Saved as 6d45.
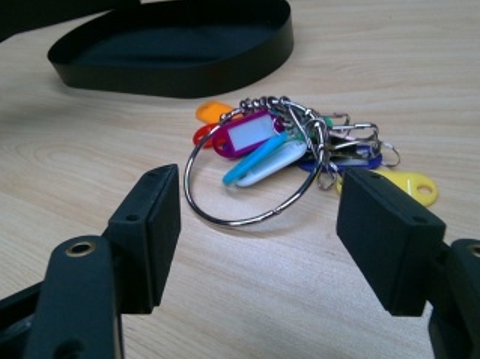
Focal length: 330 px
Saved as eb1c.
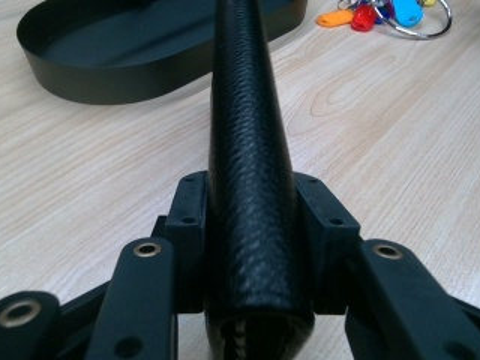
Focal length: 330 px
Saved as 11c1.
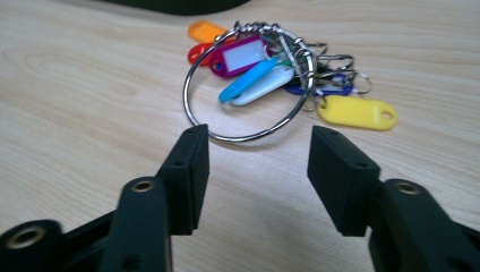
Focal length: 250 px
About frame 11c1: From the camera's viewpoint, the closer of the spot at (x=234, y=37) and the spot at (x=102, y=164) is the spot at (x=102, y=164).
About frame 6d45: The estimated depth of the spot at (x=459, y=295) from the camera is 0.061 meters.
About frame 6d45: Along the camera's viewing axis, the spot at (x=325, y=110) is 0.231 meters out.
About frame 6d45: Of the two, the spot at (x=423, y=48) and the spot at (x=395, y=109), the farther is the spot at (x=423, y=48).
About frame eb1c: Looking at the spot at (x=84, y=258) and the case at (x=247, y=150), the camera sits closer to the case at (x=247, y=150).
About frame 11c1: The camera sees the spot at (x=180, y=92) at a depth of 0.181 meters.
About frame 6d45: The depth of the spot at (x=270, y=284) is 0.151 meters.
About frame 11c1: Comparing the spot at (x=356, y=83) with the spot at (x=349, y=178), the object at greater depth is the spot at (x=356, y=83).
